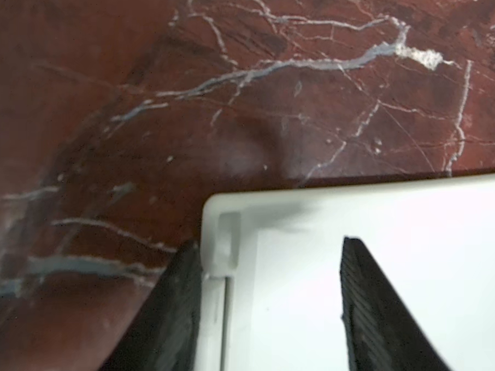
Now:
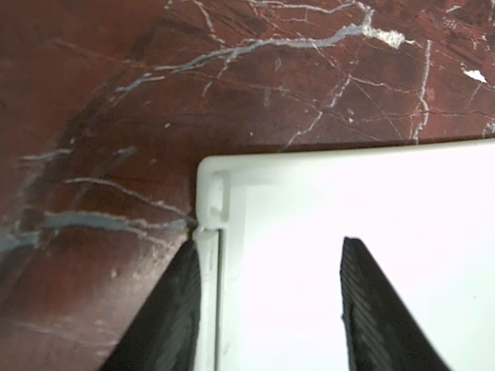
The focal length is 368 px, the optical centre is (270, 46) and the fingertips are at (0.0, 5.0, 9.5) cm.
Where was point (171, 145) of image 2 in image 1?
[173, 182]
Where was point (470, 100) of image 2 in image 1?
out of view
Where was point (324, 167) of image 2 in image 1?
[346, 203]
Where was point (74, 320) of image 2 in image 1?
out of view
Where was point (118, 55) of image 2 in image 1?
[114, 80]
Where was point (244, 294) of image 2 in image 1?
[252, 344]
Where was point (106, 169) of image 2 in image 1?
[100, 209]
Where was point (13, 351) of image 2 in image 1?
out of view
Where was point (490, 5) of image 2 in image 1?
out of view
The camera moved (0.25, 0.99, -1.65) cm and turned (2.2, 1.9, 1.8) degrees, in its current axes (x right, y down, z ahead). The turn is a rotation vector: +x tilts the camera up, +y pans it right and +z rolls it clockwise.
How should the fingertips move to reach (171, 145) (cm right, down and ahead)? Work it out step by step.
In image 1: (173, 182)
Lens distortion: small
With the camera's turn undone = (173, 182) rotated by (-2.2, -1.9, -1.8) degrees = (163, 203)
Parallax in y = 203 - 145 = 58 px
Pixels from centre = 203 - 46 = 157 px
Depth = (focal length * move down - pixels from centre * move ahead) / parallax = (368 * 0.99 - 157 * (-1.65)) / 58 = (364.32 - (-259.05)) / 58 = 623.37 / 58 = 10.7 cm
Right of the camera ~ -2.9 cm
Down from the camera ~ 2.7 cm
Offset = (right, down, depth) - fingertips = (-2.9, 2.7, 10.7) - (0.0, 5.0, 9.5) = (-2.9, -2.3, 1.2) cm
Between the fingers? no
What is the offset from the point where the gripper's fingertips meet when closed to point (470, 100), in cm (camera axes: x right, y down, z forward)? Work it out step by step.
In image 1: out of view, so can't triangulate
Depth by eye ~ 16.3 cm
Right of the camera ~ 8.9 cm
Down from the camera ~ 2.2 cm
Offset = (right, down, depth) - fingertips = (8.9, 2.2, 16.3) - (0.0, 5.0, 9.5) = (8.9, -2.8, 6.8) cm
Between the fingers? no
